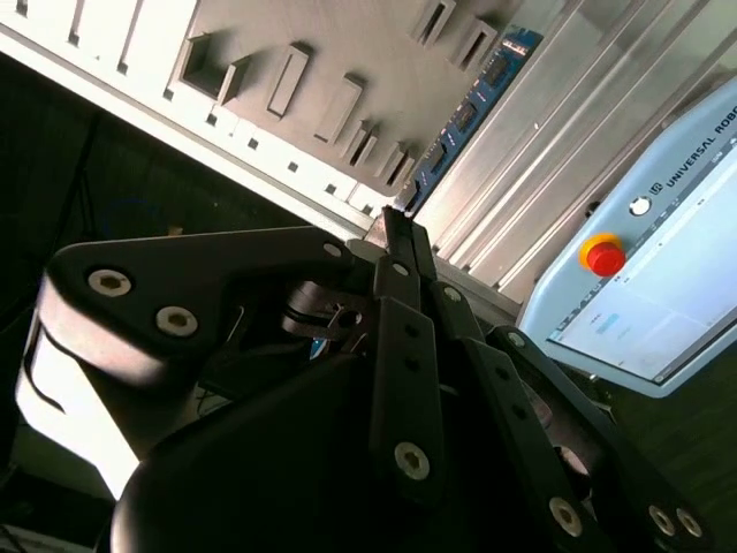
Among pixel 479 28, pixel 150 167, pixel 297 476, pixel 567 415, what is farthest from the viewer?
pixel 150 167

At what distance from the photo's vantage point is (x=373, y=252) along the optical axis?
137mm

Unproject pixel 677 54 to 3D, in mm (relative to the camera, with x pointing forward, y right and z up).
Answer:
(352, 243, 170)

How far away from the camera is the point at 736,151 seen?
35.5cm

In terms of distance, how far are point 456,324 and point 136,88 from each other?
381mm

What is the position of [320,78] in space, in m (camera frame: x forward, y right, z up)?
(0.365, -0.037, 0.156)

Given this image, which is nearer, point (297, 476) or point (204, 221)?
point (297, 476)

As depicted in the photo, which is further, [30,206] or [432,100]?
[30,206]

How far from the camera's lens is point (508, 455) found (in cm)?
7.6

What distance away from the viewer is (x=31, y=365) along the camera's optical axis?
0.264ft

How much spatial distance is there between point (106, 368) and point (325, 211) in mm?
377

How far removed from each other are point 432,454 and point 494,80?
13.5 cm

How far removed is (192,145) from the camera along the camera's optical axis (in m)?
0.404

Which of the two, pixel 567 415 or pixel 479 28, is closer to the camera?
pixel 567 415

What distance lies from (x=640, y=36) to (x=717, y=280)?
24.1 centimetres

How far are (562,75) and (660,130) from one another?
0.333 ft

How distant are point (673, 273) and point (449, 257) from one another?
206 millimetres

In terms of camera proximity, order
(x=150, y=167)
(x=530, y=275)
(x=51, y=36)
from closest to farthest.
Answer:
(x=51, y=36), (x=530, y=275), (x=150, y=167)

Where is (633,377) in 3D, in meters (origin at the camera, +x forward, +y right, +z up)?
(0.489, 0.289, -0.113)

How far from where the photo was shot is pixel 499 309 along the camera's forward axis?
48.9 cm

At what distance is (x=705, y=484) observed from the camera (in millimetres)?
2070

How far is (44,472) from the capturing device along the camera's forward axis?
72.40 inches

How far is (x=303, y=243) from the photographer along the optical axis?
0.110m
